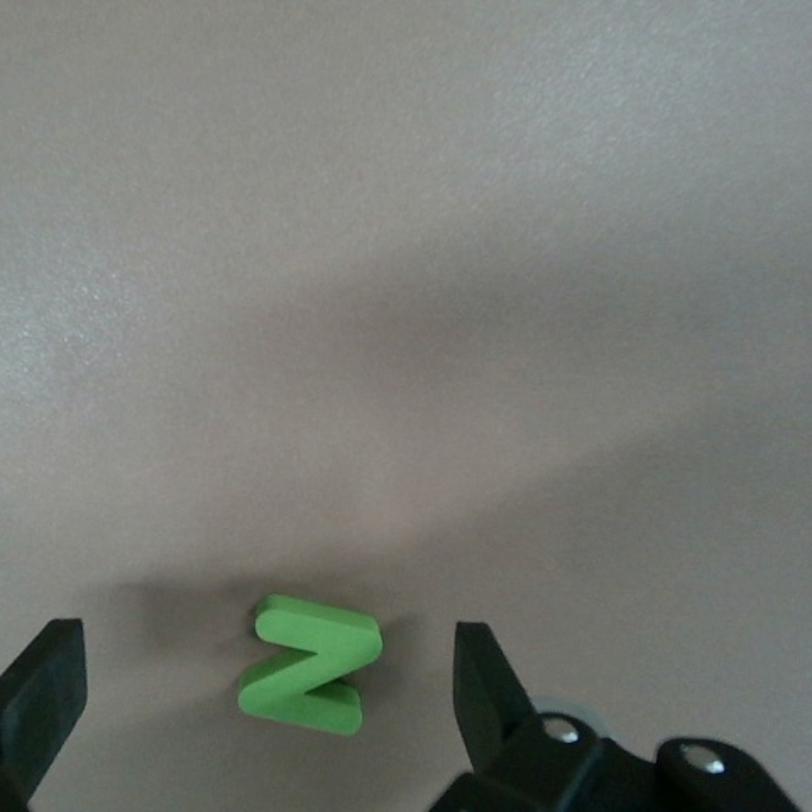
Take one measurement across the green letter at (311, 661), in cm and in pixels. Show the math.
Physical span ≈ 3.2 cm
Opposite edges: (297, 725), (325, 604)
Span in pixels = sqrt((325 - 297)^2 + (725 - 604)^2) = 124 px
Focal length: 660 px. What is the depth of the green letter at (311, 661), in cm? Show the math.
Depth = focal length * physical span / span in pixels = 660 * 3.2 / 124 = 17.0 cm
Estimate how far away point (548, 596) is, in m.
0.17
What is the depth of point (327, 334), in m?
0.16
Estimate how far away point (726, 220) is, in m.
0.15
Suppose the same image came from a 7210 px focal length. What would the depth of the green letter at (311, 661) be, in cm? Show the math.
Depth = focal length * physical span / span in pixels = 7210 * 3.2 / 124 = 186.1 cm
